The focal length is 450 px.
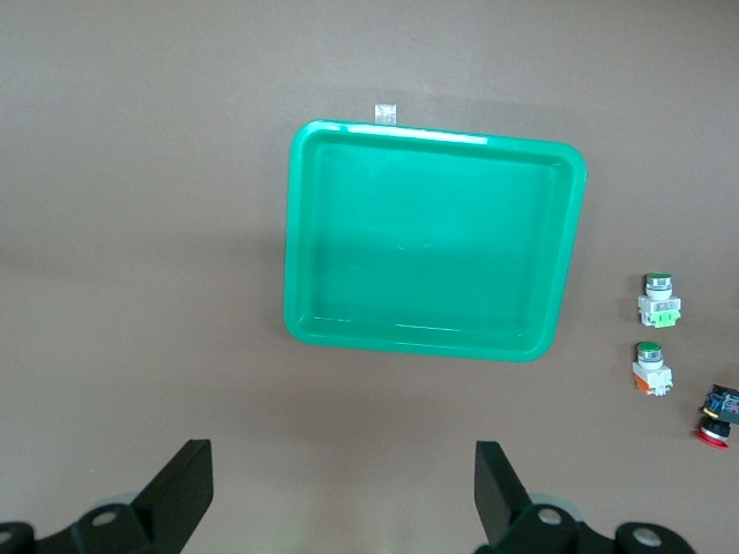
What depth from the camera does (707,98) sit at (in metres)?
0.501

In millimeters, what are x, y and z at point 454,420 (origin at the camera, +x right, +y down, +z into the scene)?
(112, 191, 616)

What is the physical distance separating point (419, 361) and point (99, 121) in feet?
1.581

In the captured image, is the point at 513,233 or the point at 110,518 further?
the point at 513,233

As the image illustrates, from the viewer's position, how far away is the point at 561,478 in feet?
2.109

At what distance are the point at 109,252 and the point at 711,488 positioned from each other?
35.16 inches

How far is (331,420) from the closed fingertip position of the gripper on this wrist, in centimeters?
47.3

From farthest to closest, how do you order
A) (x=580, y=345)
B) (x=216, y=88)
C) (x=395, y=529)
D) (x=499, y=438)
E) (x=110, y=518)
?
(x=395, y=529), (x=499, y=438), (x=580, y=345), (x=216, y=88), (x=110, y=518)

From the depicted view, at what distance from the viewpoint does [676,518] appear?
2.171 feet

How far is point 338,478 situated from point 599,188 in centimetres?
52.0

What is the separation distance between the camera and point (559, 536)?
0.319 feet

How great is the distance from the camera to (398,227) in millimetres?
543

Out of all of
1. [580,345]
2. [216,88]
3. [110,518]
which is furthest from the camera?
[580,345]

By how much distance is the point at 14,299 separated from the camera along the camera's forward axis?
0.570 meters

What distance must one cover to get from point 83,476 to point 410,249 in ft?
1.886

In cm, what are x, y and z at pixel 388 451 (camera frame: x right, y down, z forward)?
(2.2, 24.0, 63.1)

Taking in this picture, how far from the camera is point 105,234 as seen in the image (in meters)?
0.547

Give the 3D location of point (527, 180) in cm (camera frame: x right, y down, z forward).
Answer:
(18.2, -12.0, 52.7)

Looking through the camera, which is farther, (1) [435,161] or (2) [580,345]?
(2) [580,345]

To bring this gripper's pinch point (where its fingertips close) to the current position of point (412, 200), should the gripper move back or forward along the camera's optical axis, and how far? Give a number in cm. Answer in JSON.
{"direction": "forward", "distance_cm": 36.9}

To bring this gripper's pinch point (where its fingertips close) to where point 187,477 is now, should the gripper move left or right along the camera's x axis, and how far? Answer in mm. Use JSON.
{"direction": "left", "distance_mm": 44}

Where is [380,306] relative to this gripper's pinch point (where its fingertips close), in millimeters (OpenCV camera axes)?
(20, -31, 408)

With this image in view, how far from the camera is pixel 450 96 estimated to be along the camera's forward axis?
1.647ft

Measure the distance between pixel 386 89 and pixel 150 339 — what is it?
432 millimetres

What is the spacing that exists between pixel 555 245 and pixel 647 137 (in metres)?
0.160

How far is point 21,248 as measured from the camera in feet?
1.810

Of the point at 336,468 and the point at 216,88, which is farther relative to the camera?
the point at 336,468
